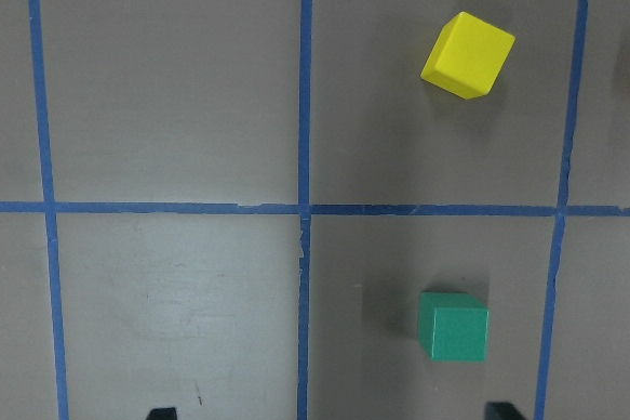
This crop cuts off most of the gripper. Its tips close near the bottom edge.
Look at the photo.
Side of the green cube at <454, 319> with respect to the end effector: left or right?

right

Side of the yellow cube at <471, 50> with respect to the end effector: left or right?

right

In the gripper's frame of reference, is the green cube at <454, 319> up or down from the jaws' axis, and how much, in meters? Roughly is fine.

0.05 m down

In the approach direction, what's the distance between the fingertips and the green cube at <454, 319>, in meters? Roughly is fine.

0.27 m

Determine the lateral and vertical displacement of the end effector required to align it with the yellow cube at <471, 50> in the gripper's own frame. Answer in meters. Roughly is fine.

0.13 m right, then 0.18 m up

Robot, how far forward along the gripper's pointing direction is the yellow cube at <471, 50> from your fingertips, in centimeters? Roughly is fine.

26 cm

